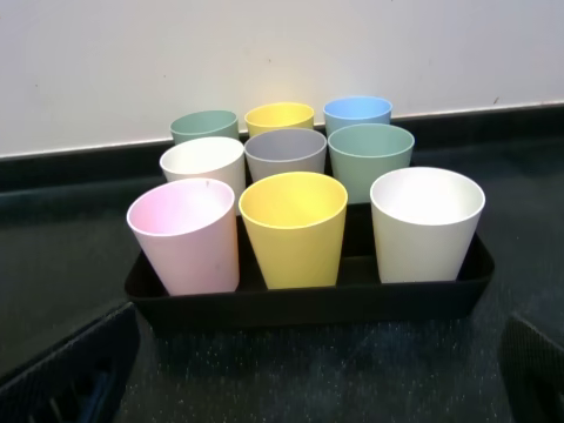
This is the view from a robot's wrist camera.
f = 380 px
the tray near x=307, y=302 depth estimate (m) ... 0.27
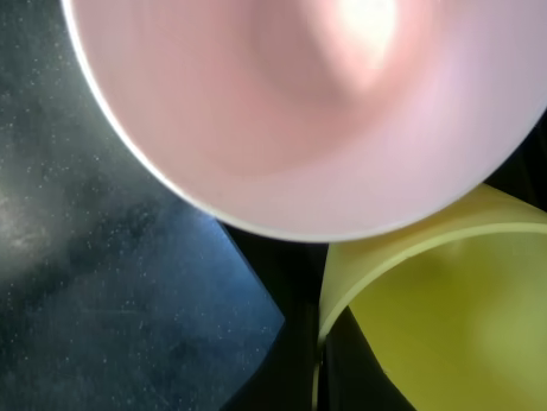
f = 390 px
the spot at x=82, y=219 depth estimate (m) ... 0.17
